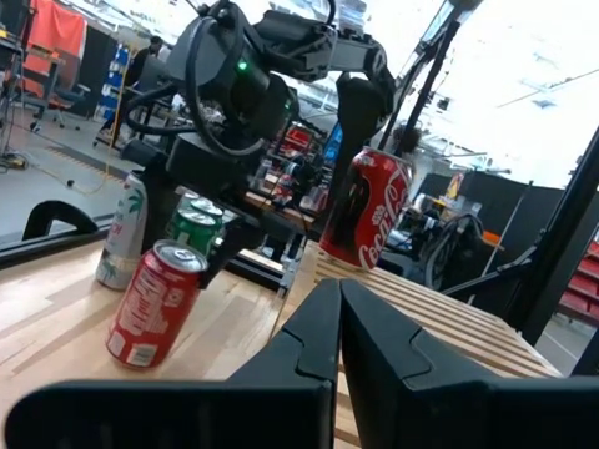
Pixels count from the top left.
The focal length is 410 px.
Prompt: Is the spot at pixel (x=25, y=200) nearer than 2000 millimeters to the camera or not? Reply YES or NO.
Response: NO

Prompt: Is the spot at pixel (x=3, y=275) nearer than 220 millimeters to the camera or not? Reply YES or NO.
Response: NO

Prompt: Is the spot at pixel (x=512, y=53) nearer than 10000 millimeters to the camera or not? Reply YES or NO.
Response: YES

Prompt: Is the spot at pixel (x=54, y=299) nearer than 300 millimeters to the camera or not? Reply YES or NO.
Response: NO

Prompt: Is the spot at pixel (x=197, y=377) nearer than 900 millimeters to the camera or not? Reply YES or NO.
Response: YES

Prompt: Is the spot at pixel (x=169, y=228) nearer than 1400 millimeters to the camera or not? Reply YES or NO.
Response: YES

